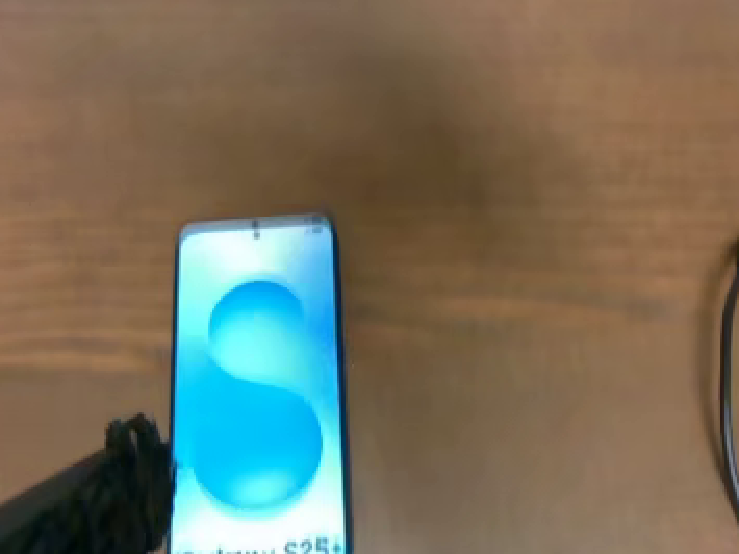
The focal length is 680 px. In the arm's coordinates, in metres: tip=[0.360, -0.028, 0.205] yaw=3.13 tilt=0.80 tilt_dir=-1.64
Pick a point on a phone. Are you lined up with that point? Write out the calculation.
Phone: pixel (261, 513)
Spot straight below the gripper: (425, 484)
Gap right in the picture ~ -0.068 m
Gap up in the picture ~ -0.013 m
Picture right, in the arm's axes = (cos(yaw), sin(yaw)) = (cos(3.13), sin(3.13)) = (-1.000, 0.012)
Picture up, in the arm's axes = (-sin(yaw), cos(yaw)) = (-0.012, -1.000)
Move = gap right * picture right + gap up * picture up = -0.068 * (-1.000, 0.012) + (-0.013) * (-0.012, -1.000) = (0.068, 0.012) m
Goal = tip + move = (0.360, -0.028) + (0.068, 0.012) = (0.428, -0.016) m
Length of the move = sqrt(0.068**2 + 0.012**2) = 0.069 m
Lined up (within 0.02 m)? 0.069 >= 0.02, so no
